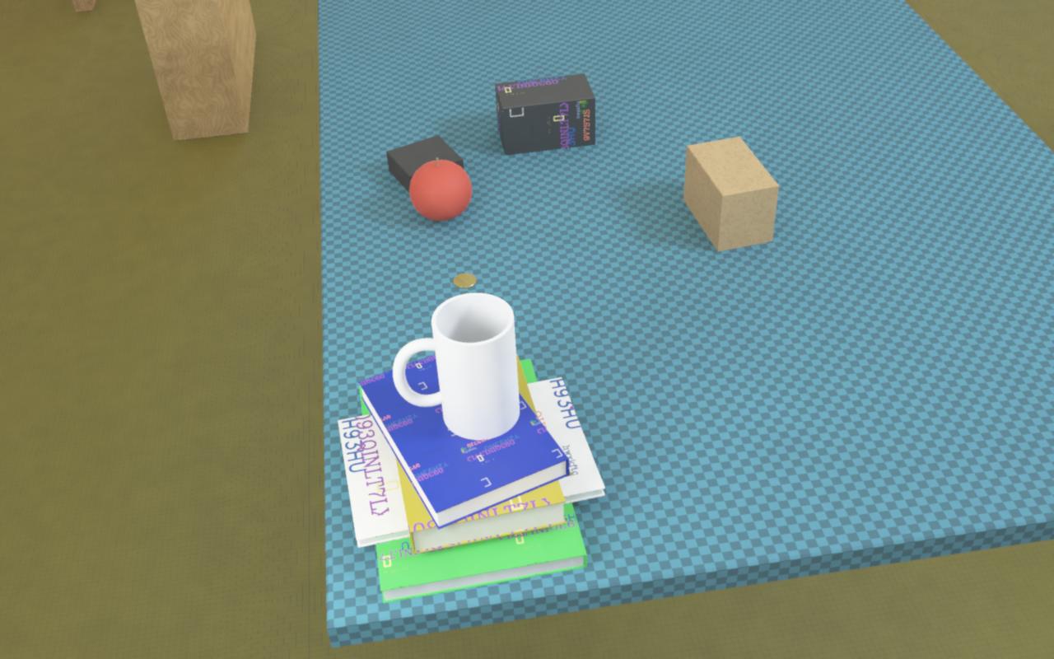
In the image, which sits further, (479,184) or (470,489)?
(479,184)

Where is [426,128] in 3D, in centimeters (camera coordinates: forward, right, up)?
(148.6, -13.4, 26.7)

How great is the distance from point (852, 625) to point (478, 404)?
3.888ft

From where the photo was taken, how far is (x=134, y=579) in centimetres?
198.8

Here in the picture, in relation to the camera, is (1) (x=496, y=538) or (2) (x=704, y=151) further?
(2) (x=704, y=151)

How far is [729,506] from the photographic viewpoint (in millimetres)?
969

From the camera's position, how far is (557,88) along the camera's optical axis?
1.413m

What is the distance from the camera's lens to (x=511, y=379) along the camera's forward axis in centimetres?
91.8

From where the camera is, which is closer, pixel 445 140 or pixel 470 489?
pixel 470 489

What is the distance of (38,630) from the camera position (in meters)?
1.913

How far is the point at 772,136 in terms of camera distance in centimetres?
143.4

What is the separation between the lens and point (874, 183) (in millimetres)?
1342

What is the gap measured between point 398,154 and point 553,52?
0.375 metres

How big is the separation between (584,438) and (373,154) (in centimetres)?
59.8

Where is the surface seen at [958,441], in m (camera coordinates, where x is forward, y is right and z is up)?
(1.017, 0.390, -0.101)

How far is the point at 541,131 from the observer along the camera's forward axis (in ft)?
4.626

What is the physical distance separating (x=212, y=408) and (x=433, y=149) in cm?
114.0
